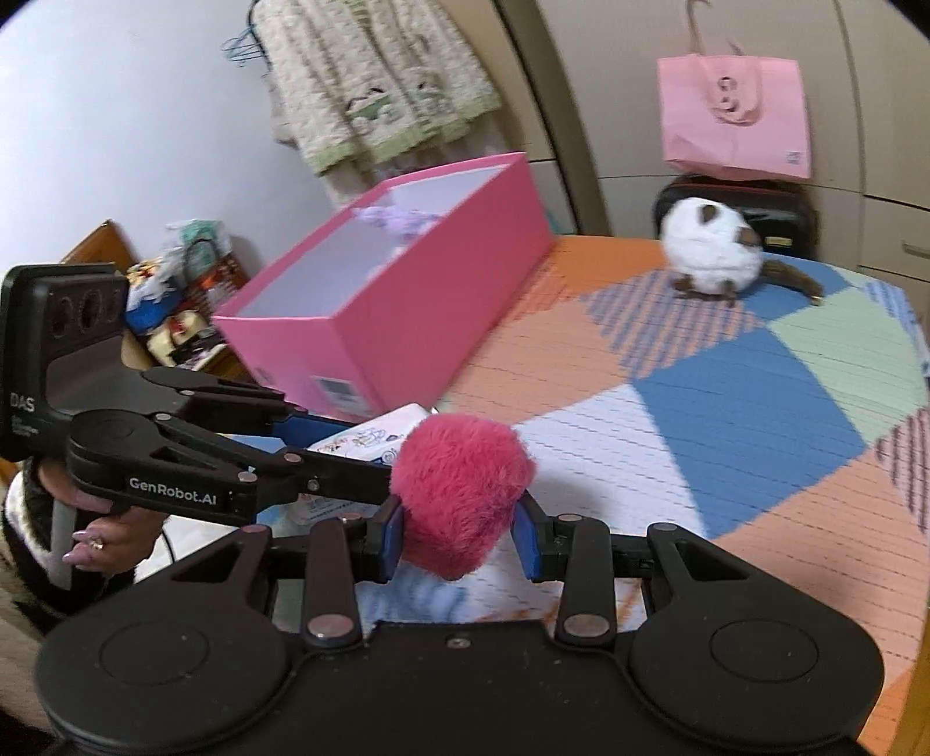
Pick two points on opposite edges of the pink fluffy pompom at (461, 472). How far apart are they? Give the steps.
Real span ~ 5.3 cm
Edges: (417, 565), (487, 420)
Span in pixels = sqrt((487 - 417)**2 + (565 - 420)**2) = 161 px
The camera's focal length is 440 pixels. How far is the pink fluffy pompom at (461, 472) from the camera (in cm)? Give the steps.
Depth = focal length * real span / span in pixels = 440 * 5.3 / 161 = 14.5 cm
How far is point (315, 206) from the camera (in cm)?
149.1
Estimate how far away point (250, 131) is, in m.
1.21
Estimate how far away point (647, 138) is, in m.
0.82
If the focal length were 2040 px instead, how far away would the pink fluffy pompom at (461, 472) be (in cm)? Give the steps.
Depth = focal length * real span / span in pixels = 2040 * 5.3 / 161 = 67.2 cm
